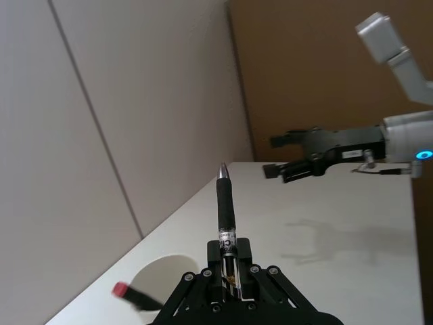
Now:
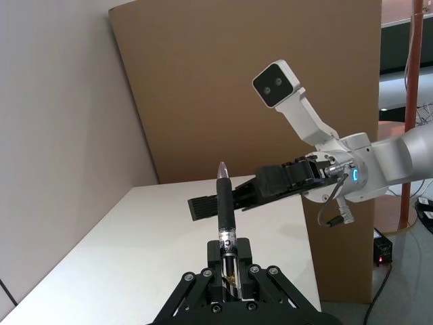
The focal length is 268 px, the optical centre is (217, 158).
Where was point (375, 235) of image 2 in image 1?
out of view
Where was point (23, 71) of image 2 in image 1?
[159, 53]
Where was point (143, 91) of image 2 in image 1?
[250, 72]
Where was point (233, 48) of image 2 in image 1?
[350, 27]
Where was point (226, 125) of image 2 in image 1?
[331, 109]
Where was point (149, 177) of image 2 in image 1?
[247, 155]
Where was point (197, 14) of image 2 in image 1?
out of view
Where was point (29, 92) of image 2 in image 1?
[162, 71]
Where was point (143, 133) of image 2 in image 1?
[245, 113]
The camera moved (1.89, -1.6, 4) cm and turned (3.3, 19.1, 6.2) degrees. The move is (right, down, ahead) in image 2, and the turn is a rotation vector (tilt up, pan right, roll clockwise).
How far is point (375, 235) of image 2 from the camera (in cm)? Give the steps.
Match in image 1: out of view, so can't triangulate
Depth ≈ 118.0 cm
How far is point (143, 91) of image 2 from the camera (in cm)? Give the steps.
Match in image 1: (250, 72)
Lens distortion: small
With the camera's turn undone = (250, 72) rotated by (-3.3, -19.1, -6.2) degrees = (151, 89)
Disparity in x = 151 - 143 = 8 px, too small to triangulate
Depth ≈ 78.9 cm
